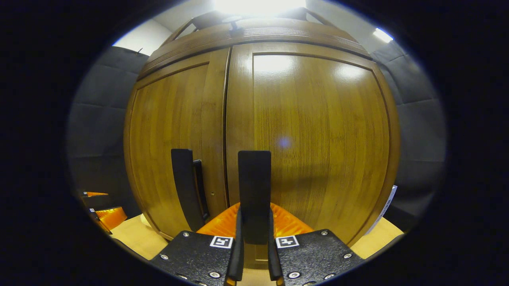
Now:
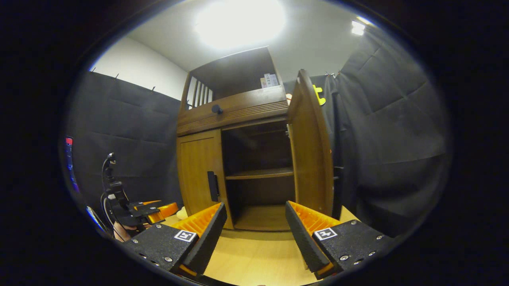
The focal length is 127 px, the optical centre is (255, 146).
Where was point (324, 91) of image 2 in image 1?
hidden
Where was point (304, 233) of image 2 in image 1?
on the gripper
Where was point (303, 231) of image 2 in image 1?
on the gripper
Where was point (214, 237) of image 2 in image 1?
on the gripper
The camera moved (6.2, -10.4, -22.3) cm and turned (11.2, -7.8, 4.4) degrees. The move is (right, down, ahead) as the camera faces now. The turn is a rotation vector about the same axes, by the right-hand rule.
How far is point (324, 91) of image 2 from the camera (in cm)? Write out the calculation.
Match in image 1: hidden, so can't triangulate
Depth ≈ 101.4 cm
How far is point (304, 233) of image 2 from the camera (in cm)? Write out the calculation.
Match in image 1: it moves with the camera, so can't triangulate
Depth ≈ 7.3 cm
